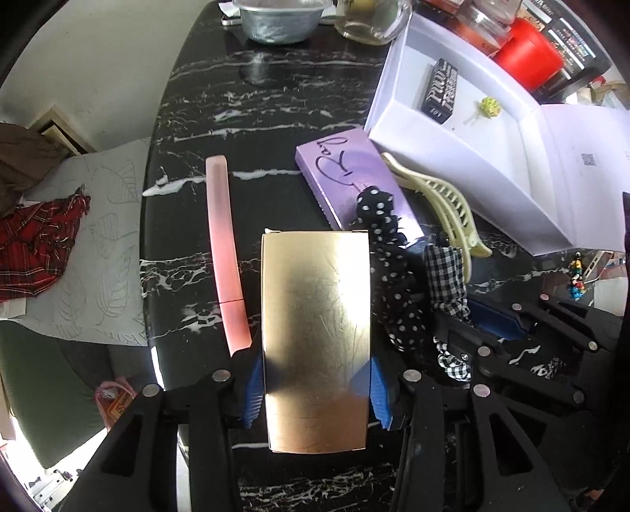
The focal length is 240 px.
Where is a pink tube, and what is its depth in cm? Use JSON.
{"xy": [219, 214], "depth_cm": 13.4}
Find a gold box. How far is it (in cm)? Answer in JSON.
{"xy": [315, 274], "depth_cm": 9.6}
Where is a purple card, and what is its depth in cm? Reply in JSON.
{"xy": [342, 164], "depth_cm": 14.1}
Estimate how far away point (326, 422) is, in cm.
8.8
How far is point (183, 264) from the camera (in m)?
0.137
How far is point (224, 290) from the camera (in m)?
0.129
